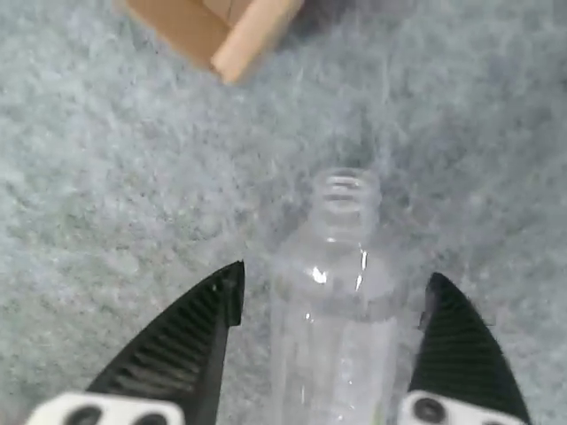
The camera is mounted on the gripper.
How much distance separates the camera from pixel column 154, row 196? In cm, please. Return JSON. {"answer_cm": 13.6}
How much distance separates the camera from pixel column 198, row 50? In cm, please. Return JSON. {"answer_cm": 10.6}
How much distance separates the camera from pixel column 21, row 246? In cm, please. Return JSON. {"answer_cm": 14.9}
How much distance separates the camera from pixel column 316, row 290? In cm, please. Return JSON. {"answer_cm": 14.8}
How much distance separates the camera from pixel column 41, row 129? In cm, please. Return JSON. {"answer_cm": 12.9}
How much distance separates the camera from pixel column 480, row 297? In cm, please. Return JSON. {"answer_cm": 14.6}
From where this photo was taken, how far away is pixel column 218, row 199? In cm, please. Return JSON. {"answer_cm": 13.5}
